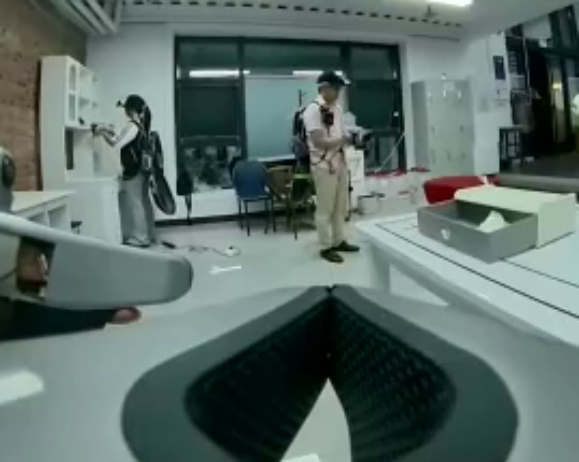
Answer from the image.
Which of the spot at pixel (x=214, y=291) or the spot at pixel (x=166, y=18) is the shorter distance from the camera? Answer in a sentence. It's the spot at pixel (x=214, y=291).
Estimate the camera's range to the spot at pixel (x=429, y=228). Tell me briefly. Around 0.68 meters.
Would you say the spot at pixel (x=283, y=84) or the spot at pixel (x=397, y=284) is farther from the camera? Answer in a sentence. The more distant is the spot at pixel (x=283, y=84).
